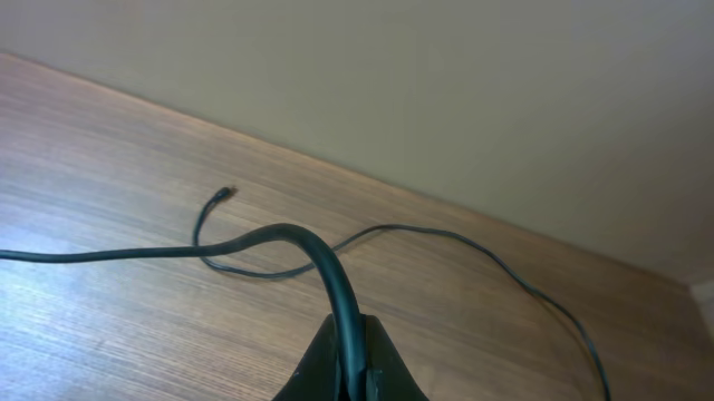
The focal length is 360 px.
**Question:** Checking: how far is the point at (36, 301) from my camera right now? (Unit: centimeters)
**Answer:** About 39.8 centimeters.

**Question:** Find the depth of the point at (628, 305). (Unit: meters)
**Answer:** About 0.603 meters.

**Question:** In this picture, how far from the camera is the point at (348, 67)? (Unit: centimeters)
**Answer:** About 50.1 centimeters.

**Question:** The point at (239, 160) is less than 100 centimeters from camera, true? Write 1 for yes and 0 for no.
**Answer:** 1

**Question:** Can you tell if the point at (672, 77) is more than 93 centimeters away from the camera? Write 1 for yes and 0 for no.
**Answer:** 0

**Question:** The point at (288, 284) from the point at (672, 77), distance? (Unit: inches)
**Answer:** About 20.8 inches.

